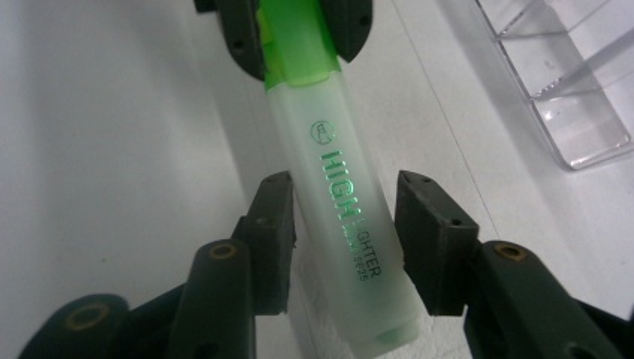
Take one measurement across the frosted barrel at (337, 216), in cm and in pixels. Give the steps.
Actual size ~ 2.1 cm
Opposite edges: (307, 227), (383, 200)
Size in pixels = sqrt((383 - 307)**2 + (227 - 200)**2) = 81 px
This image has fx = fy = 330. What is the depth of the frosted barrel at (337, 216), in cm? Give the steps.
Distance = focal length * actual size / size in pixels = 330 * 2.1 / 81 = 8.6 cm
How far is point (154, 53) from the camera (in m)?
0.138
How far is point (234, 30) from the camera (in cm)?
8.1
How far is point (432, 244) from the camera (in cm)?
7.1
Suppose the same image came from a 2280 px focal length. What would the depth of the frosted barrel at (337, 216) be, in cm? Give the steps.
Distance = focal length * actual size / size in pixels = 2280 * 2.1 / 81 = 59.1 cm
